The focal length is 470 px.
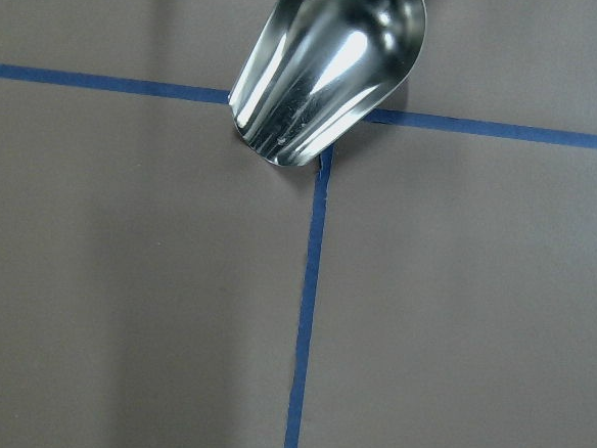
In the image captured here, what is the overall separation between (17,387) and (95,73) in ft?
0.771

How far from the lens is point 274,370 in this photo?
1.135 feet

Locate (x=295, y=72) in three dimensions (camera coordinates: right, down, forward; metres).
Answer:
(-0.002, -0.103, 0.323)

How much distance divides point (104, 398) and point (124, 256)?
105 millimetres

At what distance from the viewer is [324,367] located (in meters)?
0.346

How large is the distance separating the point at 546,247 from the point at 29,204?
0.378 m

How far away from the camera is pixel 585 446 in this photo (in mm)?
346

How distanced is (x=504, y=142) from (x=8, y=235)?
367mm

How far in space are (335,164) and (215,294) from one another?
12.9 centimetres

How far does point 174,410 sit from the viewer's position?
34.6cm

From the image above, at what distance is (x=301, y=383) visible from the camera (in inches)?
13.62

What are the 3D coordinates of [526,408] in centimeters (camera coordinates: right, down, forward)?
(17.0, 13.7, 34.6)

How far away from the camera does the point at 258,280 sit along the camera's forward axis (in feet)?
1.133

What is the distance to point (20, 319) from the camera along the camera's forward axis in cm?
34.6

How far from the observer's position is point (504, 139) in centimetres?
34.4

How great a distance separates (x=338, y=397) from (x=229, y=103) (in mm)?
226

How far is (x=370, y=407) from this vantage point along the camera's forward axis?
13.62 inches

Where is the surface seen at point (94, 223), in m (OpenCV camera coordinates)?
(-0.148, 0.000, 0.345)
